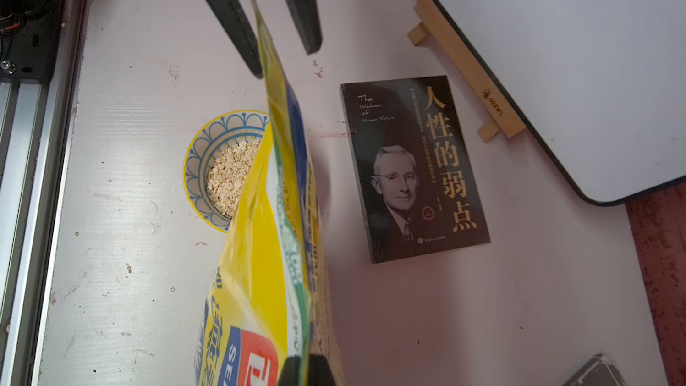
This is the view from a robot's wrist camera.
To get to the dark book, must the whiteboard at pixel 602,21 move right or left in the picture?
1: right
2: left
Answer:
2
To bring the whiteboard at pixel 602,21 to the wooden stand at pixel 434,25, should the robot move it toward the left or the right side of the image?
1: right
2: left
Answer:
2
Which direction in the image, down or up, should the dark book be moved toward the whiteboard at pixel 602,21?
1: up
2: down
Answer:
1
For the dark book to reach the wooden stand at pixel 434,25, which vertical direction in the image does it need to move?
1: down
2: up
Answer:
2
